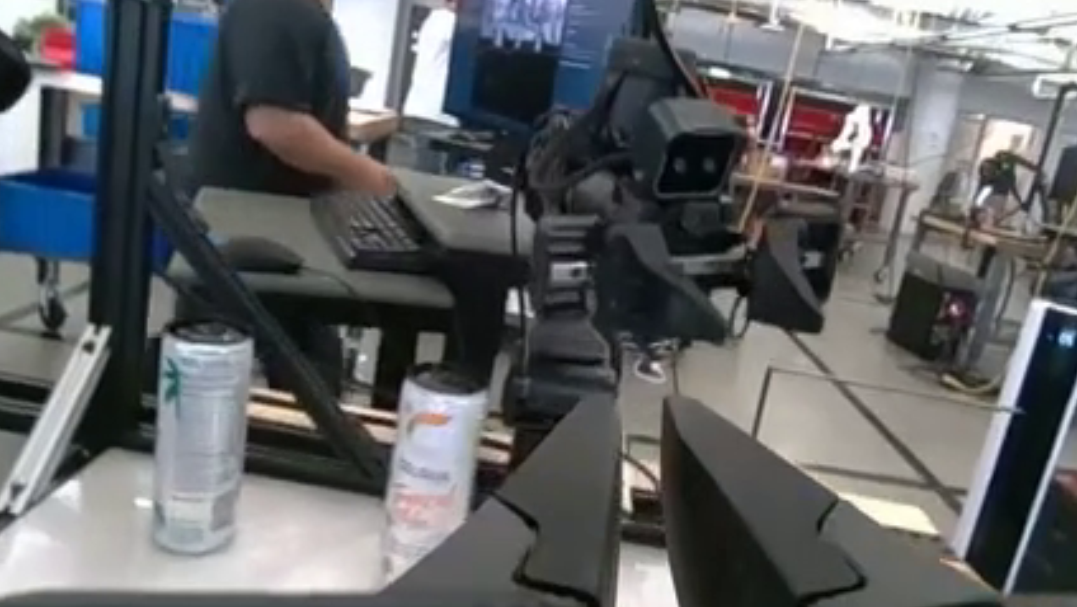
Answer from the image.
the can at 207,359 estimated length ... 15.8 cm
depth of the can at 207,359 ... 53.1 cm
